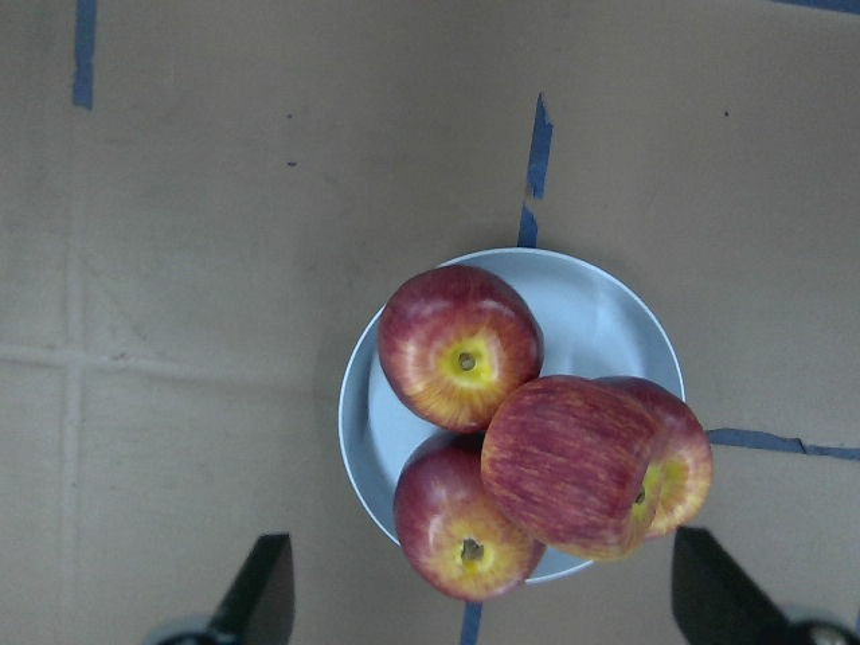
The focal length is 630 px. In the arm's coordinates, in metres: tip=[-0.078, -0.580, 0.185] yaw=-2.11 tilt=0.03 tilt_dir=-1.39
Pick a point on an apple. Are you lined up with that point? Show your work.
Apple: at (461, 339)
Where the gripper would land: (454, 428)
Gap right in the picture: about 0.004 m
Gap up in the picture: about 0.041 m
Picture right, in the arm's axes = (cos(yaw), sin(yaw)) = (cos(-2.11), sin(-2.11)) = (-0.513, -0.858)
Picture up, in the arm's axes = (-sin(yaw), cos(yaw)) = (0.858, -0.513)
Move = gap right * picture right + gap up * picture up = 0.004 * (-0.513, -0.858) + 0.041 * (0.858, -0.513) = (0.033, -0.024) m
Target = tip + move = (-0.078, -0.580) + (0.033, -0.024) = (-0.045, -0.604) m
Length of the move = sqrt(0.033^2 + (-0.024)^2) = 0.041 m
Lined up (within 0.02 m)? 0.041 >= 0.02, so no
